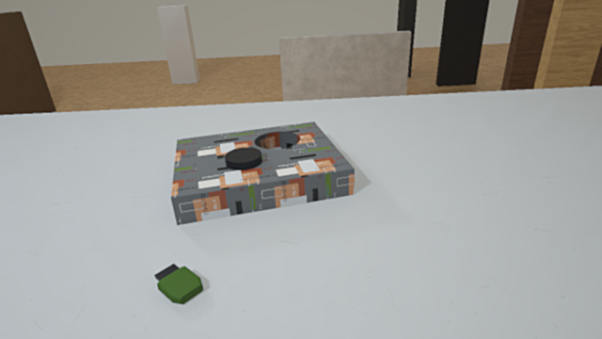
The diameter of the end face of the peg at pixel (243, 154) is 3.2 cm.
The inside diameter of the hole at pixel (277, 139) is 4.6 cm.
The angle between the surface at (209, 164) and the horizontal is 0 degrees.
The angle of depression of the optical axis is 27 degrees.
